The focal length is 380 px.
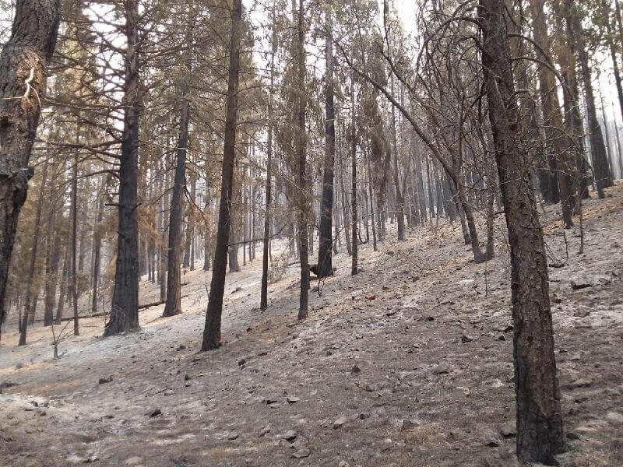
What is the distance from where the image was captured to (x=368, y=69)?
1013 cm

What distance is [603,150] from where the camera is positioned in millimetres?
14828

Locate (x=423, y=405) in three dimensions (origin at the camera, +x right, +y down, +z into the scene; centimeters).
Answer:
(119, 182, 407)

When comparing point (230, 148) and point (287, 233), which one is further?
point (287, 233)

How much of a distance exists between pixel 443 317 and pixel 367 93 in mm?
6935

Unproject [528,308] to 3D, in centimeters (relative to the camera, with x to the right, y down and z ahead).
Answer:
(156, 54, 275)

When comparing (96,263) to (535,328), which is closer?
(535,328)

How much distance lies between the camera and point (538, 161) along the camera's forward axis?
3.33 metres

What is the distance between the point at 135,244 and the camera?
1202cm

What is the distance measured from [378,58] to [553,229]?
657 centimetres

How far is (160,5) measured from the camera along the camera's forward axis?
9516mm

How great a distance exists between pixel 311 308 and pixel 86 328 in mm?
13002

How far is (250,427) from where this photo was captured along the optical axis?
4566 millimetres

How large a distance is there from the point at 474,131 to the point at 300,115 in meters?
6.16

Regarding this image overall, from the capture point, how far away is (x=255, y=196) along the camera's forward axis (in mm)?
11922

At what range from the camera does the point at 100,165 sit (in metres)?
20.0

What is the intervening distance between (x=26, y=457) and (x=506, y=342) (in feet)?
18.7

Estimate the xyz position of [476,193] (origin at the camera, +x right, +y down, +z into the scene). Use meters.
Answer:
(1.47, -0.36, 3.42)

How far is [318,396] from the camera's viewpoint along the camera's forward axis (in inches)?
197

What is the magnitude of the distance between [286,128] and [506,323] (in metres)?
5.92

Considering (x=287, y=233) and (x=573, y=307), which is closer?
(x=573, y=307)

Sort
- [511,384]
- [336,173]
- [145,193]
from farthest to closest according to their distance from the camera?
1. [336,173]
2. [145,193]
3. [511,384]

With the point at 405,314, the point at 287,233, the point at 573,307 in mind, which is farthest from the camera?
the point at 287,233
